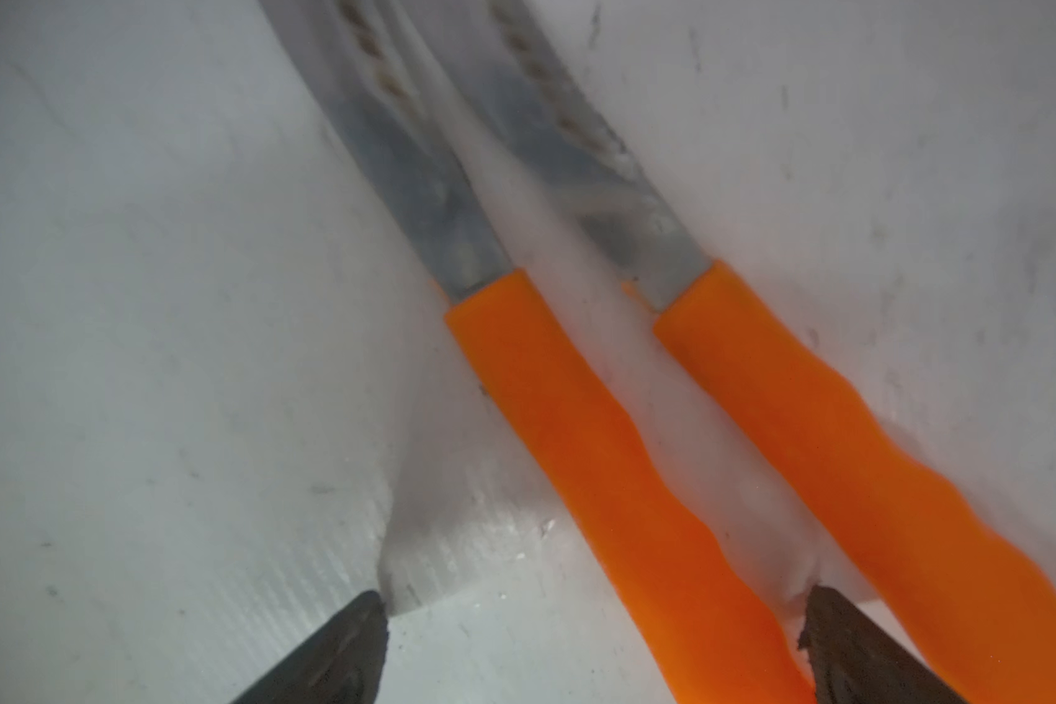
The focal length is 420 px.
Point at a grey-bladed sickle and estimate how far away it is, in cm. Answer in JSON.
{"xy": [477, 27], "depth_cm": 6.1}
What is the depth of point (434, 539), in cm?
8.6
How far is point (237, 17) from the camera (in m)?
0.06
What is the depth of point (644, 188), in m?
0.07
